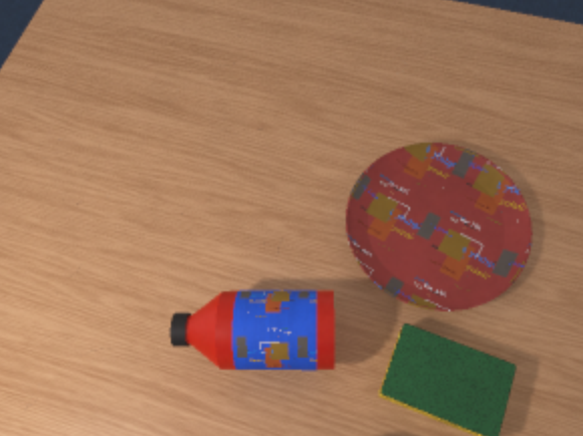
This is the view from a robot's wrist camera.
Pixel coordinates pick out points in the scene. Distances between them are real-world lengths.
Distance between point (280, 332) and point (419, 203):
211 millimeters
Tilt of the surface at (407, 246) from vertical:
90 deg
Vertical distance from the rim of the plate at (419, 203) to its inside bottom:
12 millimeters
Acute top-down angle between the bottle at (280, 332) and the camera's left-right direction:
1 deg
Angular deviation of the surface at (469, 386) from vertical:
90 deg
